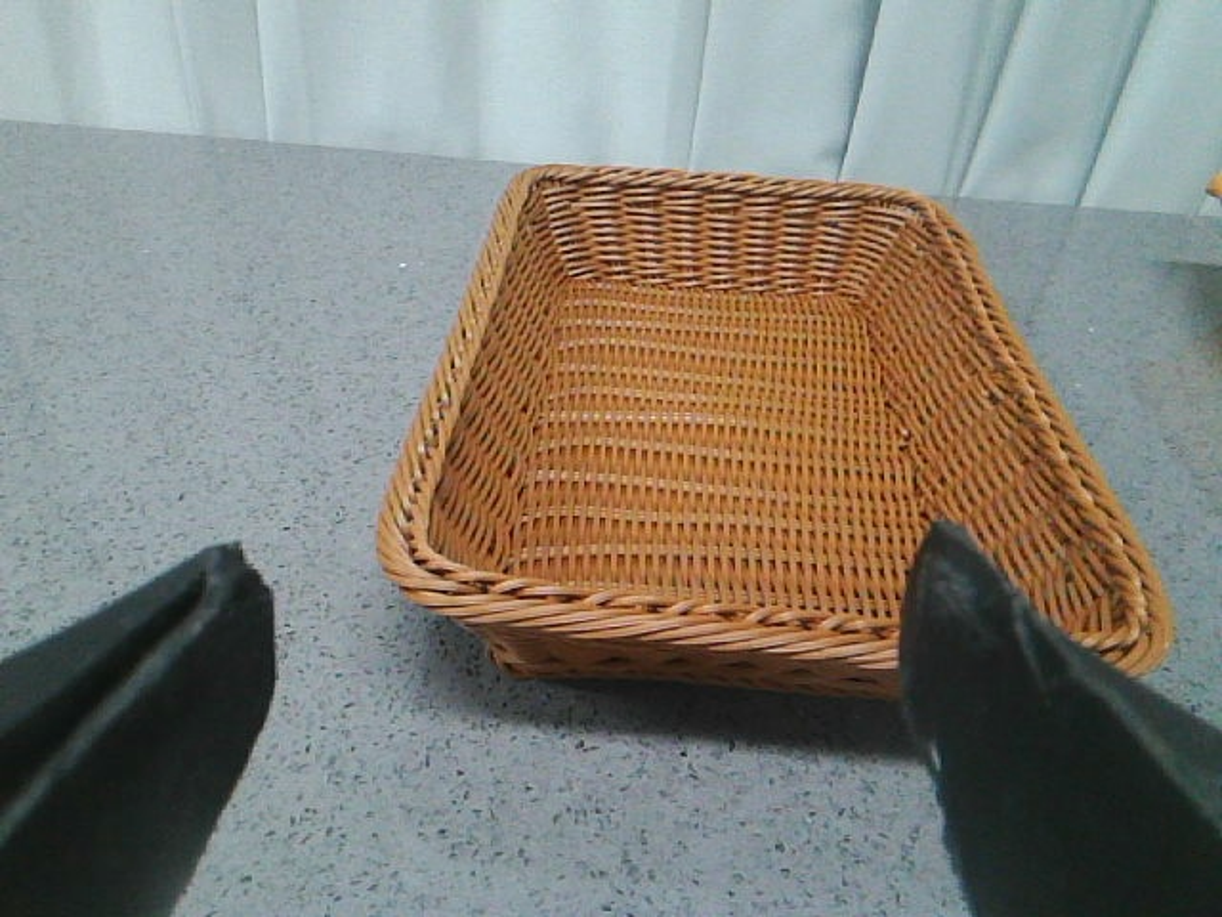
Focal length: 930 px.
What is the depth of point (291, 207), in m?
0.614
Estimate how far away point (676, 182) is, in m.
0.526
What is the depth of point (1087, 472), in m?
0.334
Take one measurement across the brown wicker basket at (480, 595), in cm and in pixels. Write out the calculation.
Real size ≈ 24.2 cm
Edge pixels: (418, 411), (1088, 453)
Size in pixels = sqrt((1088 - 418)^2 + (453 - 411)^2) = 671 px
